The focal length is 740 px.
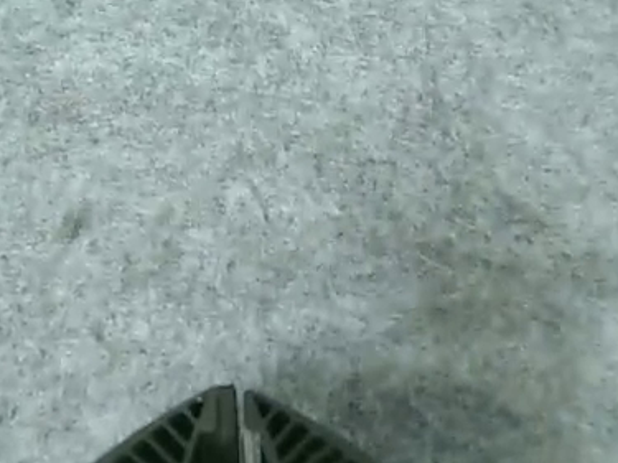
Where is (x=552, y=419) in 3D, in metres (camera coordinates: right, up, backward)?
(0.055, -0.042, -0.167)

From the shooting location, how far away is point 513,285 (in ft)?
0.594

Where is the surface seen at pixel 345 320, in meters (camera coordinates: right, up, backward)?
(0.009, -0.021, -0.173)

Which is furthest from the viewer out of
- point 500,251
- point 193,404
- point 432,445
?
point 500,251

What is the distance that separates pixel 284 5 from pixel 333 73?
27 mm

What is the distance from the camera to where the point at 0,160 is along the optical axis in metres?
0.185

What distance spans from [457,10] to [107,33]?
0.325 feet

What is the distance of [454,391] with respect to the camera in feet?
0.551

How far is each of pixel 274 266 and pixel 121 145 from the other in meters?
0.051

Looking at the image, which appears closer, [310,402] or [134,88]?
[310,402]

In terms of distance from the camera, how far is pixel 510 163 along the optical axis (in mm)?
197

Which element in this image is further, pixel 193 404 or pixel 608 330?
pixel 608 330

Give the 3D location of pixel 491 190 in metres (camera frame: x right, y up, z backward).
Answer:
(0.047, 0.010, -0.193)

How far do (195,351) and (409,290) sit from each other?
0.053m

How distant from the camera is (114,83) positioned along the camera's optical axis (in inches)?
7.83

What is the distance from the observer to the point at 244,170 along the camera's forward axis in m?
0.190

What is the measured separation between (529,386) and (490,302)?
2.2 centimetres

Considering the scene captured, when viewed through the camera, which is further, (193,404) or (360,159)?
(360,159)

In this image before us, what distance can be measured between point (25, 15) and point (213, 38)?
52mm

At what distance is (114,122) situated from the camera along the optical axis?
19.3cm

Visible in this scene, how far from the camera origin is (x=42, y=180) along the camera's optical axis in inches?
7.22

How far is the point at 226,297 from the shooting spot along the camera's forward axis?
17.3 centimetres

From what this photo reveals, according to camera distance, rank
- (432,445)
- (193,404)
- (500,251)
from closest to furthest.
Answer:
(193,404)
(432,445)
(500,251)
